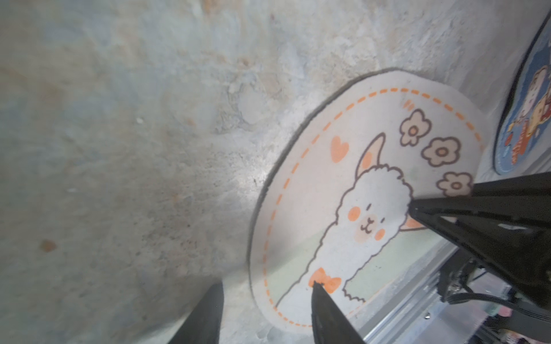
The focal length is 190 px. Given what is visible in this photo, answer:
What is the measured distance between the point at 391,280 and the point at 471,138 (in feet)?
0.448

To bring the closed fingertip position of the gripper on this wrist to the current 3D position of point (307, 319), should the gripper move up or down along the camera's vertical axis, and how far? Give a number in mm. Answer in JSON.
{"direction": "down", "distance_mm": 47}

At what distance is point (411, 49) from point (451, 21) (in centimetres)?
3.3

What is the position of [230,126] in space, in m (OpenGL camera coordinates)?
(-0.015, 0.017, -0.071)

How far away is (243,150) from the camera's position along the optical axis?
0.077 meters

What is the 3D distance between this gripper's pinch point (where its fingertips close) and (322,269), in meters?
0.047

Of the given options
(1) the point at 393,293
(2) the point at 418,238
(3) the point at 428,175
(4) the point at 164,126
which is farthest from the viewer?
(1) the point at 393,293

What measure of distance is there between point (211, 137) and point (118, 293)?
6.5 centimetres

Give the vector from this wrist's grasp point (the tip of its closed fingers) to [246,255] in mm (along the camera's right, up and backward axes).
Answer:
(-12, 15, 1)

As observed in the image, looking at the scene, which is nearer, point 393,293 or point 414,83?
point 414,83

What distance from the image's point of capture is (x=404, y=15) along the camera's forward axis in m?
0.091

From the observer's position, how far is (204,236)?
0.081 meters

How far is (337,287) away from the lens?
14.4cm

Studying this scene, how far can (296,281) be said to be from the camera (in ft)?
0.390

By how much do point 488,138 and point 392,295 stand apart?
0.554 ft

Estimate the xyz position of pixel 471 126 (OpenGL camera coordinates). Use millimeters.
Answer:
(162, 38, -154)

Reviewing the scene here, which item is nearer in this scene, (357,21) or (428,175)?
(357,21)

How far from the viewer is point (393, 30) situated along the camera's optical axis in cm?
9.1

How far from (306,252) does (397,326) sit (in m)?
0.223

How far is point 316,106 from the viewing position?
8.5 centimetres

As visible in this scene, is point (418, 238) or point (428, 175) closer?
point (428, 175)

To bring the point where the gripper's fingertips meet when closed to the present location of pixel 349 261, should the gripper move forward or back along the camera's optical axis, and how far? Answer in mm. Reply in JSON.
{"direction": "forward", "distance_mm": 44}

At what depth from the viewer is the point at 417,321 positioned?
0.263 metres

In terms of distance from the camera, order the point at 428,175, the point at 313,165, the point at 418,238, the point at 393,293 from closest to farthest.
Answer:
1. the point at 313,165
2. the point at 428,175
3. the point at 418,238
4. the point at 393,293

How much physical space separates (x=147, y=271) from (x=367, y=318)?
0.692 feet

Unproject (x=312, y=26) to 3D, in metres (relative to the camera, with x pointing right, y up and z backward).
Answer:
(0.016, 0.054, -0.073)

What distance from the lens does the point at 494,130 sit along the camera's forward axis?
7.09 inches
